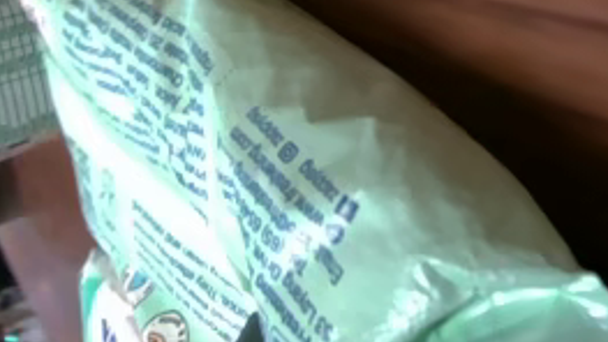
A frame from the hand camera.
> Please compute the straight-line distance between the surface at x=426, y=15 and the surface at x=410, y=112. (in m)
0.014 meters
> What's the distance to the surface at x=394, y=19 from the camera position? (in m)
0.087 meters
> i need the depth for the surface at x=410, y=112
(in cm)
7.4 centimeters
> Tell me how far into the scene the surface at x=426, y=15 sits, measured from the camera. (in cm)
8.2 centimeters
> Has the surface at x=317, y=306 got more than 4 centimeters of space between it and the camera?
yes
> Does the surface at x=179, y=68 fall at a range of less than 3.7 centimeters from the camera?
no
